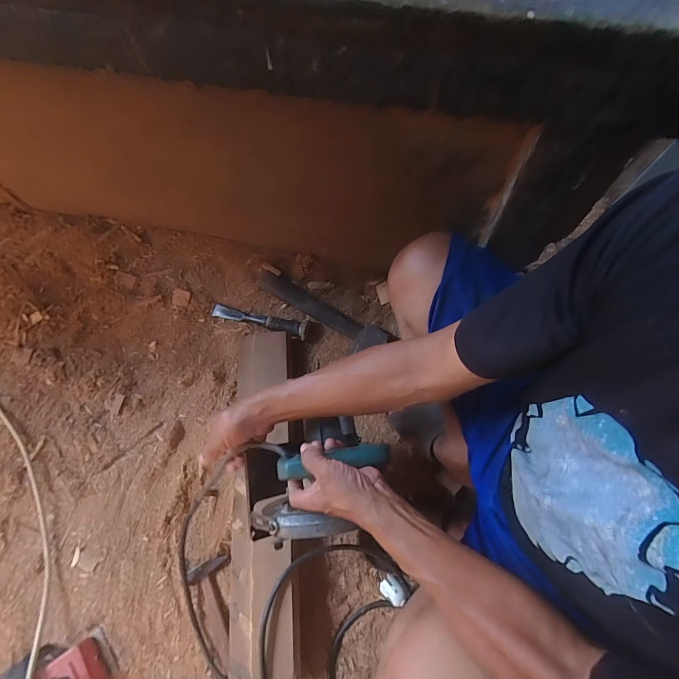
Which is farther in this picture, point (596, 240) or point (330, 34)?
point (330, 34)

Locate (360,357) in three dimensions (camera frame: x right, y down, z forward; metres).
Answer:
(0.026, 0.021, 0.445)

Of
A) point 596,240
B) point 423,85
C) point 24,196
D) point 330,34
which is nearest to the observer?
point 596,240

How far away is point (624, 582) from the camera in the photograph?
0.806 feet

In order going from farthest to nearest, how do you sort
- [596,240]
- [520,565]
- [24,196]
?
[24,196], [520,565], [596,240]

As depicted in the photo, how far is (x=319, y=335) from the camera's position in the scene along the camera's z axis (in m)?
0.836

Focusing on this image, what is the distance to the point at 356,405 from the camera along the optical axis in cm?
46.0

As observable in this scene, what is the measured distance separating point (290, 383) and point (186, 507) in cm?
41.8

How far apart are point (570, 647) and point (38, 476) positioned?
0.898 metres

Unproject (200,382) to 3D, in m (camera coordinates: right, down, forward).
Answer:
(-0.305, 0.094, 0.799)

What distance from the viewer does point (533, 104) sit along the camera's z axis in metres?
0.339

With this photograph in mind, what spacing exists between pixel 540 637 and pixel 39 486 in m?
0.869

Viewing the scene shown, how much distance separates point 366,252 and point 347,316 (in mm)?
150

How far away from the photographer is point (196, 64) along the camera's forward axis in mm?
346

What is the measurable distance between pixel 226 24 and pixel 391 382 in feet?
1.231

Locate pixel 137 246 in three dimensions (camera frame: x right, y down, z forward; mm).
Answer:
(-480, -221, 869)

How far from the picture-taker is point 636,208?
241mm

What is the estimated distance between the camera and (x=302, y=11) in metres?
0.293

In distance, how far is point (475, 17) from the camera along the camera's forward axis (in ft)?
0.944

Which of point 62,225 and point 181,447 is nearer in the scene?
point 181,447

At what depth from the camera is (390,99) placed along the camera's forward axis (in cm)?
35.2

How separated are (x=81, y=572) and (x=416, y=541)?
0.652 metres

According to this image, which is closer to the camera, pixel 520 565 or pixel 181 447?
pixel 520 565
